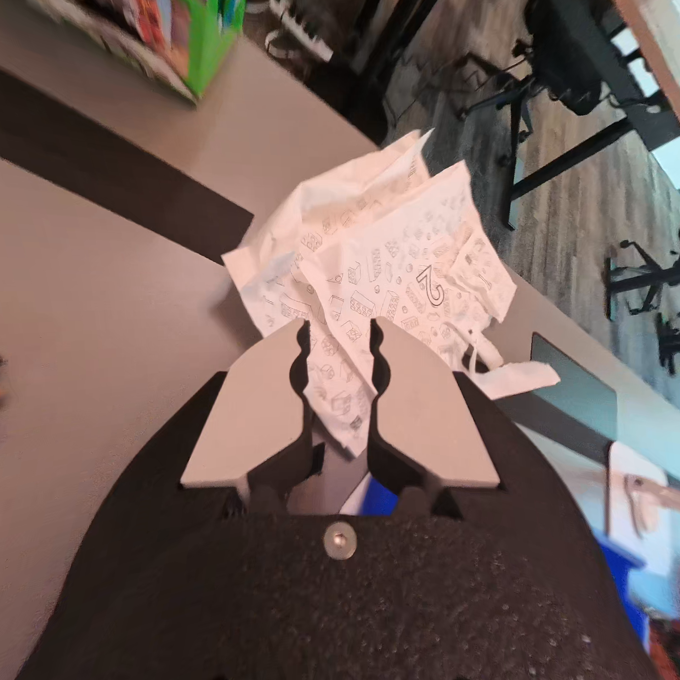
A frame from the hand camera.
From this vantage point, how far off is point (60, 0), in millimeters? 157
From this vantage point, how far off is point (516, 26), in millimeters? 2238
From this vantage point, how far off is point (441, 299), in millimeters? 285
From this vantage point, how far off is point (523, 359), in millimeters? 364
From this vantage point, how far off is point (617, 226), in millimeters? 2602
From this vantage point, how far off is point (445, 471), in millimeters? 64
